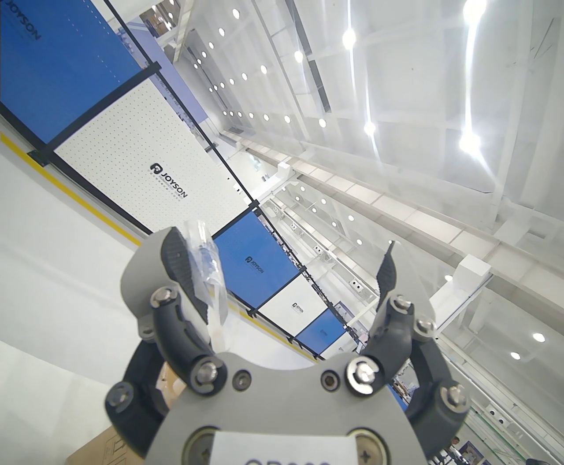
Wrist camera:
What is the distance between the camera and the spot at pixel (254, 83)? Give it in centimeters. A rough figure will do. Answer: 1229 cm
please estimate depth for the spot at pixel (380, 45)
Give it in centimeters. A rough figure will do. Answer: 630 cm
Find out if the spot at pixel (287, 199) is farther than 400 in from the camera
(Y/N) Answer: Y
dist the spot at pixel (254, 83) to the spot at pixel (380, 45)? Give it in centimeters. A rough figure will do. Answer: 831 cm
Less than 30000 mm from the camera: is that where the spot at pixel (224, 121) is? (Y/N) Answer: Y
